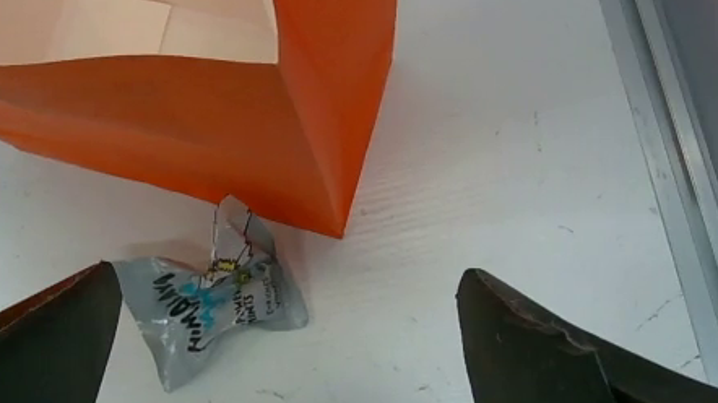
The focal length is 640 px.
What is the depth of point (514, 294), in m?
0.125
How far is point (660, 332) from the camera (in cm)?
34.0
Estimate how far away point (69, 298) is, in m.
0.122
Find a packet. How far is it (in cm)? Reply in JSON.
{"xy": [185, 307], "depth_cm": 34.8}
